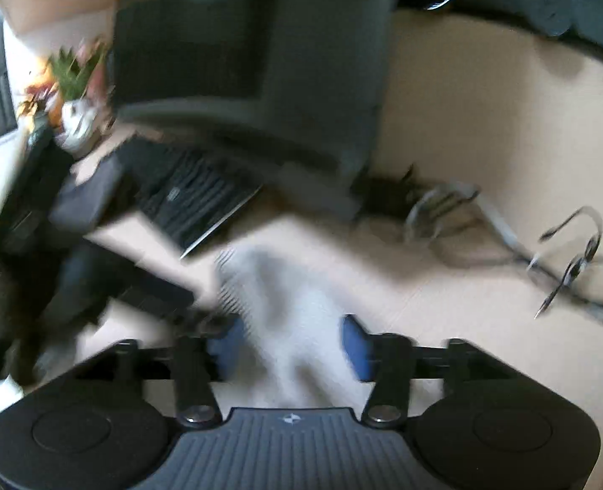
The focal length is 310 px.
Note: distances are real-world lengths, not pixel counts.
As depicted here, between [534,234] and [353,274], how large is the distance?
239 mm

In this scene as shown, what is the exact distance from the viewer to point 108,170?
41.4 centimetres

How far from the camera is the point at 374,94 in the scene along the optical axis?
20.9cm

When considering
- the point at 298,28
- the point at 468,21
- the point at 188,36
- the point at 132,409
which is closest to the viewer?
the point at 132,409

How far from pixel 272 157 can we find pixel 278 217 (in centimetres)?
12.4

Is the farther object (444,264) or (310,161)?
(444,264)

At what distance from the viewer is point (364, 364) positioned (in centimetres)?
9.8

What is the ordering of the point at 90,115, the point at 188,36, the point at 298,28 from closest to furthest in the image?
the point at 298,28
the point at 188,36
the point at 90,115

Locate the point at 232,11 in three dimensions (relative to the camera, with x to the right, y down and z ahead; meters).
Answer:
(-0.075, -0.259, 0.275)

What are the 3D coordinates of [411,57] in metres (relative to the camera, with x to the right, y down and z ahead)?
(0.148, -0.250, 0.352)

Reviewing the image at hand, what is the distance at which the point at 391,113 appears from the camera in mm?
416

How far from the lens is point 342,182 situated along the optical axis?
25.8cm

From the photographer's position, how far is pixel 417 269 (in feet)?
1.15

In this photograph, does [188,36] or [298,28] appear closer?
[298,28]

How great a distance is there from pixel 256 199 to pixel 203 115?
0.15 m

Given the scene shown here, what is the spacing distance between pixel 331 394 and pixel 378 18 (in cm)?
28.0

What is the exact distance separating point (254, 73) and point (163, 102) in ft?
0.78

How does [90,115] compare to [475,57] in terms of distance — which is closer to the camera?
[475,57]

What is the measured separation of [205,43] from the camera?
12.88 inches

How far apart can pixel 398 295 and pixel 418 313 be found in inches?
1.20

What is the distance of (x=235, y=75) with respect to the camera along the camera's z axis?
312mm

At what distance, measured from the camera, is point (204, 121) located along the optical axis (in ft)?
1.27

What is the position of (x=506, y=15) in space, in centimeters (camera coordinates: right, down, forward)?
(23.3, -25.6, 22.5)
